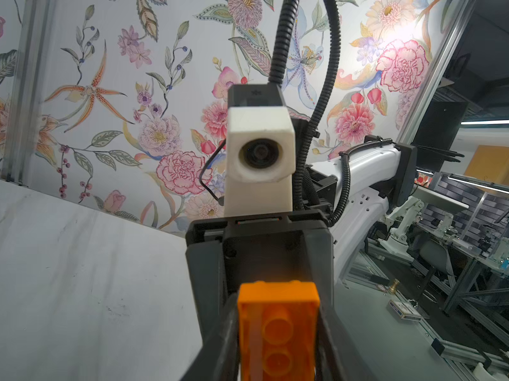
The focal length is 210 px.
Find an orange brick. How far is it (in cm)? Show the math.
Pixel: (278, 329)
Edge pixels: (238, 330), (317, 330)
Apparent span = 317 − 238 = 79 px
Physical span ≈ 2.8 cm
Distance = focal length × physical span / apparent span = 210 × 2.8 / 79 = 7.4 cm
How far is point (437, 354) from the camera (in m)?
0.590
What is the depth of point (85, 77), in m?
0.576
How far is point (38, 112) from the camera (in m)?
0.580
